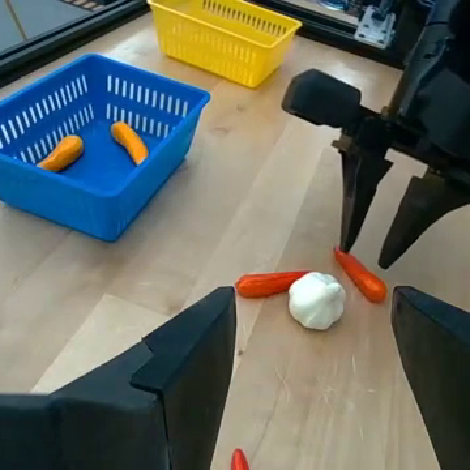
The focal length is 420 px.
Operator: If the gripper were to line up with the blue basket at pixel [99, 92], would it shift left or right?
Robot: left
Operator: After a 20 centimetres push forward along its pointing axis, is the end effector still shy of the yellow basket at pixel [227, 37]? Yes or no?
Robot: yes
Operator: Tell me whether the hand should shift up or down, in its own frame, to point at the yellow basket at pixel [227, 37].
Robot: up
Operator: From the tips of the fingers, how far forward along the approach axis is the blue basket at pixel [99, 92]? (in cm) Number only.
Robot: 29
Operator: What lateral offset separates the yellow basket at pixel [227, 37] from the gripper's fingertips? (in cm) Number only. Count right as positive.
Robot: -6
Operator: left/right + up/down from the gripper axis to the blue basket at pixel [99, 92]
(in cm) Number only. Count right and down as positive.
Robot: -16, -5
